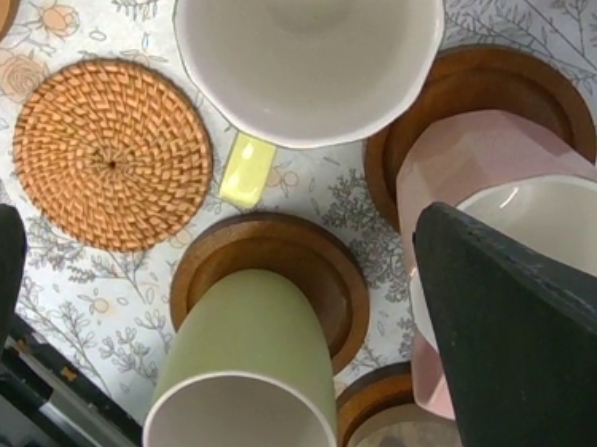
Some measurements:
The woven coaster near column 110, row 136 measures 10.5 centimetres across.
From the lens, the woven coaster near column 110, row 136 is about 36.2 centimetres away.
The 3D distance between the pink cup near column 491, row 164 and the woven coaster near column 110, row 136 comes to 19.6 centimetres.
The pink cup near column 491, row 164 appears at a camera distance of 23.7 centimetres.
